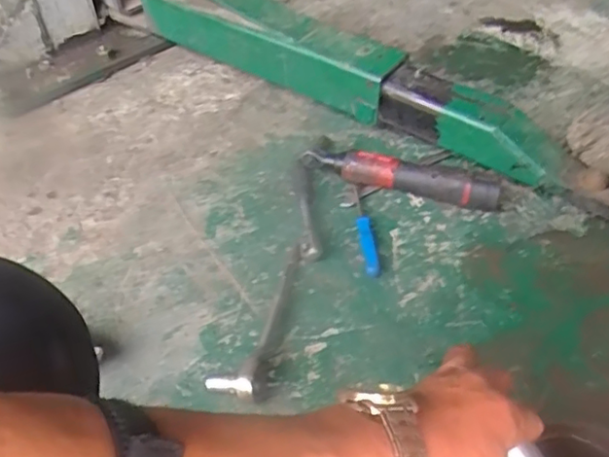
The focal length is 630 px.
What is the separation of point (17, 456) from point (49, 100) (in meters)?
1.00

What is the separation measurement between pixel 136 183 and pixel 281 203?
235 millimetres

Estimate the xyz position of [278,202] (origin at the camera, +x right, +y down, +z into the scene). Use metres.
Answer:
(-0.038, -0.038, 0.922)

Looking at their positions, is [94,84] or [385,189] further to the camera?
[94,84]

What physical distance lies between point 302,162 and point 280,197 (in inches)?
2.56

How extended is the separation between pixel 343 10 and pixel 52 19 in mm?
561

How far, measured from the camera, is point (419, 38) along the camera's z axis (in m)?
1.20

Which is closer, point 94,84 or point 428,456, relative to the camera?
point 428,456

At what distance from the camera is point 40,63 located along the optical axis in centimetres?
112.1

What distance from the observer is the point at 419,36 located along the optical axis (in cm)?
120.5

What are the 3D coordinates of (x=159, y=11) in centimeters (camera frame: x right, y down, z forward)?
(-27.0, -40.3, 116.1)

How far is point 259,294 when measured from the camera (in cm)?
81.9

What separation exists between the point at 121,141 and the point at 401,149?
0.46 metres

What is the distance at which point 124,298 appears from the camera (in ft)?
2.70

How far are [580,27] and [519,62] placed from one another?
6.55 inches

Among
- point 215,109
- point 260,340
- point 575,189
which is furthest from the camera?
point 215,109

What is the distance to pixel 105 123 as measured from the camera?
3.523 feet

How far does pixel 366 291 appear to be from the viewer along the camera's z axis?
81.0 cm

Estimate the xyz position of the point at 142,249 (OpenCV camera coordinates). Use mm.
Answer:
(-227, 29, 879)

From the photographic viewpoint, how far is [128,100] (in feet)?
3.62

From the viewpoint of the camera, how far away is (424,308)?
2.570ft

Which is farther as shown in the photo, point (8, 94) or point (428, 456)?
point (8, 94)

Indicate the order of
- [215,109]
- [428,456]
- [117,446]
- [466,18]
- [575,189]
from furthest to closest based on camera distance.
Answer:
[466,18] → [215,109] → [575,189] → [428,456] → [117,446]
